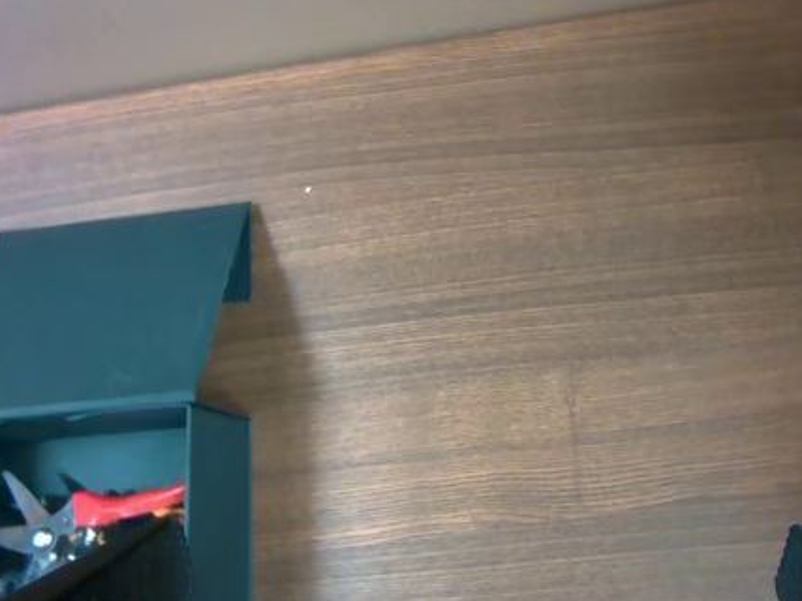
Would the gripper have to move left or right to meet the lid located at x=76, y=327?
Left
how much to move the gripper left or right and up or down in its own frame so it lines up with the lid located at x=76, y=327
0.271m to the left, 0.093m down
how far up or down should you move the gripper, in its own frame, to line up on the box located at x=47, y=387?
0.114m down
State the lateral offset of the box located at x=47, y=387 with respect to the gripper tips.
0.268m to the left
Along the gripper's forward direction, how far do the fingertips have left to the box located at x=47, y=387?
Roughly 0.245m
